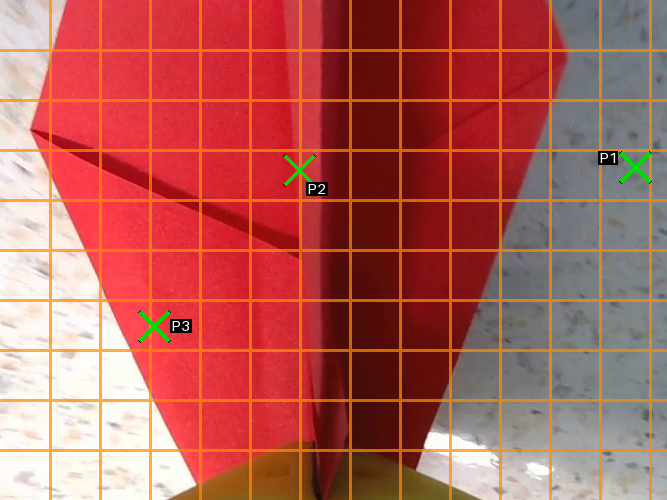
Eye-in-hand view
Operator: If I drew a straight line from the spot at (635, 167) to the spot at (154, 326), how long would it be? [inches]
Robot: Around 4.2 in
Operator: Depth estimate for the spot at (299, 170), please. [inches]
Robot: Around 4.2 in
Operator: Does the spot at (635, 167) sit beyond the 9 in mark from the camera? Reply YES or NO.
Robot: NO
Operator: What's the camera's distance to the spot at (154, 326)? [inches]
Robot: Around 4.7 in
